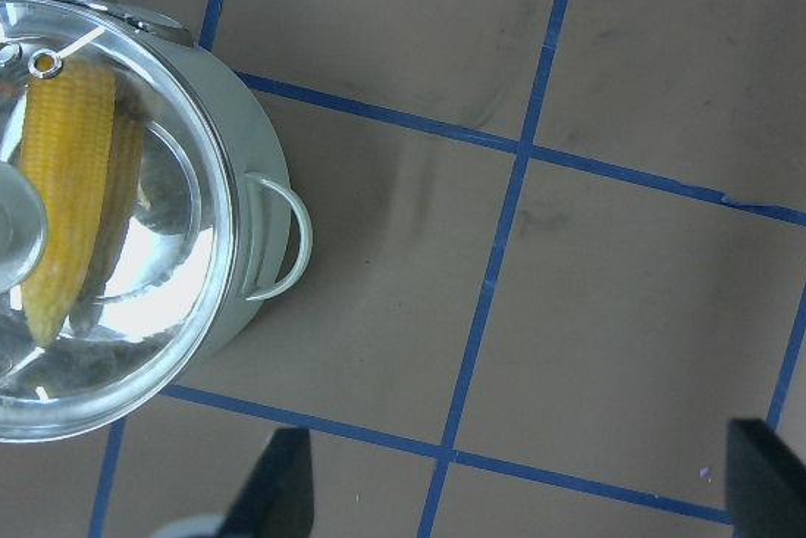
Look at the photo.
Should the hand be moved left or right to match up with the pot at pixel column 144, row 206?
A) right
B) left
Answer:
B
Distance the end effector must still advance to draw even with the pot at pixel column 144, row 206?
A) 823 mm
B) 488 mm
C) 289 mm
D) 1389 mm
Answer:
C
